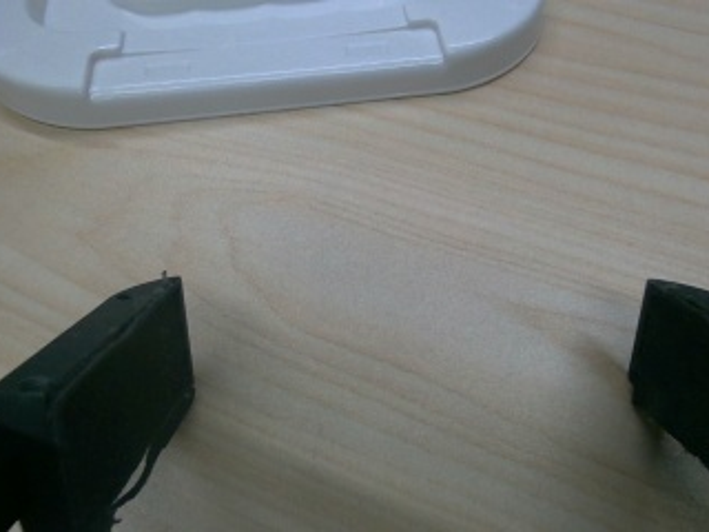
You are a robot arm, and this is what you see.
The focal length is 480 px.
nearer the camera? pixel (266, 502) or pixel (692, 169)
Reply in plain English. Comparing pixel (266, 502) and pixel (692, 169), the smaller distance from the camera belongs to pixel (266, 502).
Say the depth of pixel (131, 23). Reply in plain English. Pixel (131, 23) appears at a camera distance of 141mm.
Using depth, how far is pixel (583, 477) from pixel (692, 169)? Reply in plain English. The direct distance between pixel (583, 477) and pixel (692, 169) works out to 84mm.
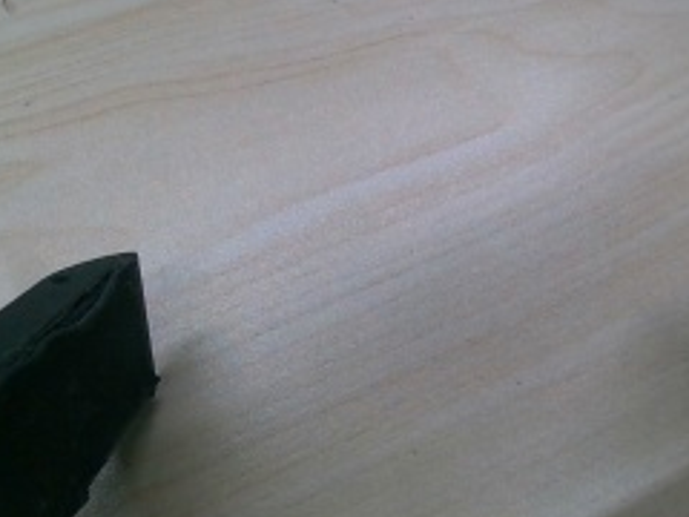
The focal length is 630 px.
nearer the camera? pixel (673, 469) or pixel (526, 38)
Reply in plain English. Comparing pixel (673, 469) and pixel (526, 38), the smaller distance from the camera belongs to pixel (673, 469).
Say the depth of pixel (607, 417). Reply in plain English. Pixel (607, 417) appears at a camera distance of 94mm.
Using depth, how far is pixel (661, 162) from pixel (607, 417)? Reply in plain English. The direct distance between pixel (661, 162) and pixel (607, 417) works out to 50mm.
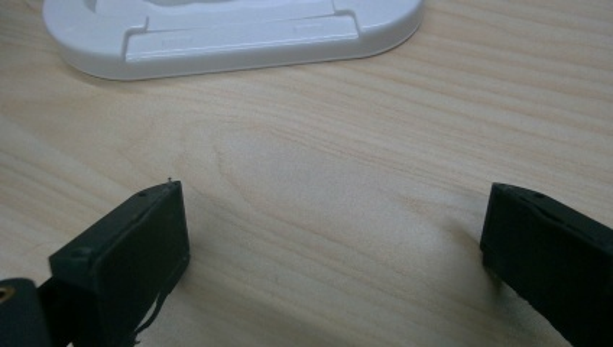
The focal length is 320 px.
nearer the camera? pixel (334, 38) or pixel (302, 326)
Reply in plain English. Comparing pixel (334, 38) and pixel (302, 326), the smaller distance from the camera belongs to pixel (302, 326).
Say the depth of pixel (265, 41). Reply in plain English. Pixel (265, 41) appears at a camera distance of 125mm.
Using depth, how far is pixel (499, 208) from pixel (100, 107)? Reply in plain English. The direct distance between pixel (499, 208) and pixel (100, 107) works out to 141mm.
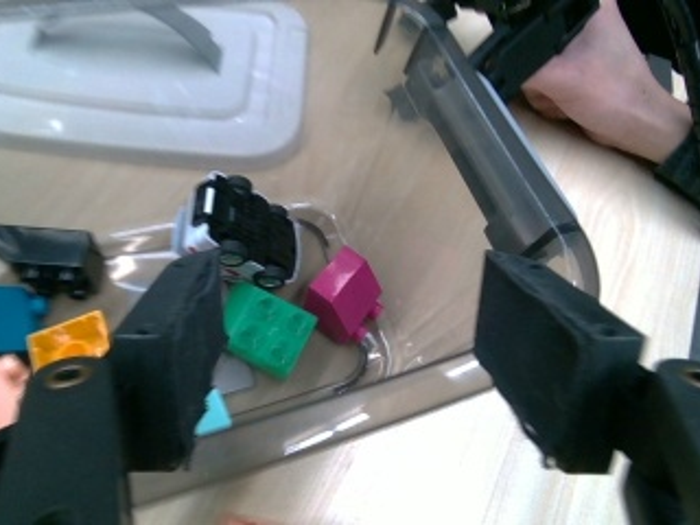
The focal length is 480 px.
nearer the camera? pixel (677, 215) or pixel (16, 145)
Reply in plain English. Comparing pixel (677, 215) and pixel (16, 145), the smaller distance from the camera belongs to pixel (16, 145).
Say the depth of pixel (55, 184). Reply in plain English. Pixel (55, 184) appears at a camera distance of 265mm.
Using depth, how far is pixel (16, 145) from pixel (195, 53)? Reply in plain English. The direct distance between pixel (16, 145) and pixel (195, 53) works out to 132mm.
